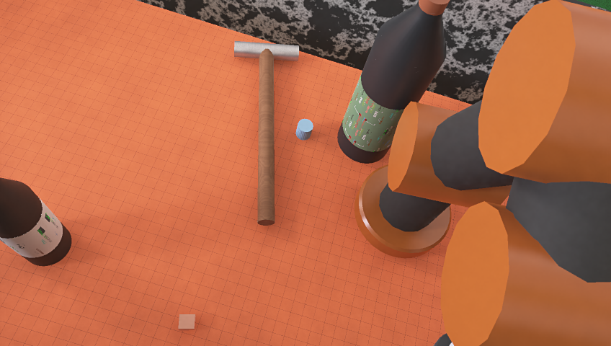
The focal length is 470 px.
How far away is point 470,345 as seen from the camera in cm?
32.4

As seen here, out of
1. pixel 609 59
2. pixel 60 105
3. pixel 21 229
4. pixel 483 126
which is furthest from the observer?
pixel 60 105

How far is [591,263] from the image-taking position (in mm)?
294

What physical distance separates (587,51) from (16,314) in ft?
2.164

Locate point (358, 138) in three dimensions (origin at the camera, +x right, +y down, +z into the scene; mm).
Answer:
(79, -52, 707)

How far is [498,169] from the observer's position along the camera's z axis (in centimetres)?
30.1

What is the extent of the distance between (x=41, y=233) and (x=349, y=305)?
0.400 metres

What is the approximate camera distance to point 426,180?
522 millimetres

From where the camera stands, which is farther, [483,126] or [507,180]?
[507,180]

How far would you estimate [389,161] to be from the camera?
60.7cm

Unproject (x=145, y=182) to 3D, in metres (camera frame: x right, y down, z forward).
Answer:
(-0.234, 0.013, 0.694)

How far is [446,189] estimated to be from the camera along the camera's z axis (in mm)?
529

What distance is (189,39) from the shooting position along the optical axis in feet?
2.692

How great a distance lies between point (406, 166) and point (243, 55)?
0.404m

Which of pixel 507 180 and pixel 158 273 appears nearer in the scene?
pixel 507 180

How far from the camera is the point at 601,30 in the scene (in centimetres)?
25.3

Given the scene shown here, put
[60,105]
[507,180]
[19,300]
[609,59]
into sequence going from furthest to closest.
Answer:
[60,105] > [19,300] > [507,180] > [609,59]

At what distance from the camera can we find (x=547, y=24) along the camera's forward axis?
27.8 centimetres

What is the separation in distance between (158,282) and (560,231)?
1.652ft

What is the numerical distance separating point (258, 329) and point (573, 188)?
0.453 metres

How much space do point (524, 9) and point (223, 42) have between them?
54.2cm

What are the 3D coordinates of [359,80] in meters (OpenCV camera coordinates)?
(0.074, -0.126, 0.645)
